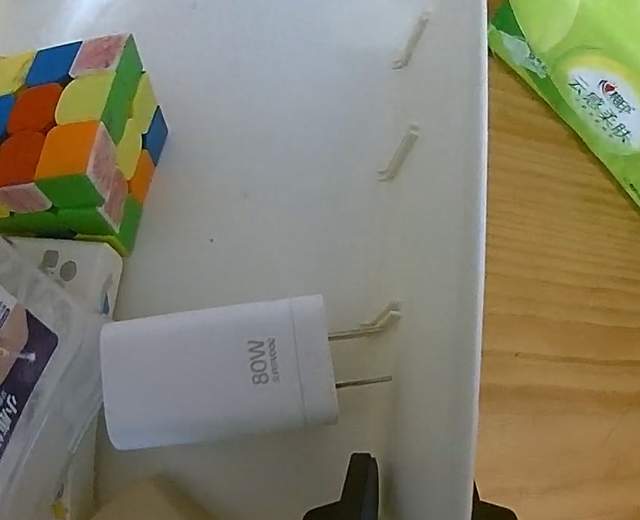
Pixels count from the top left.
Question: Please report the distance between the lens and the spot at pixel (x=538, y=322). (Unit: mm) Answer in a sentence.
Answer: The z-distance from the camera to the spot at pixel (x=538, y=322) is 166 mm.

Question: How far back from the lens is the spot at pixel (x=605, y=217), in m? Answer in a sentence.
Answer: The depth of the spot at pixel (x=605, y=217) is 0.183 m.

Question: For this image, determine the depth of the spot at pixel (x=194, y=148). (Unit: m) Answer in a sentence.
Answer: Looking through the camera, the spot at pixel (x=194, y=148) is about 0.182 m away.

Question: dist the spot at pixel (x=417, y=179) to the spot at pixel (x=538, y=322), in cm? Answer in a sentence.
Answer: A straight line from the spot at pixel (x=417, y=179) to the spot at pixel (x=538, y=322) would be 7.8 cm long.

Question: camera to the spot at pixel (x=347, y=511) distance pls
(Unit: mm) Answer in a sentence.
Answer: Measured from the camera, the spot at pixel (x=347, y=511) is 86 mm away.

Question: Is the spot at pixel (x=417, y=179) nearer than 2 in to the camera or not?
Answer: No.

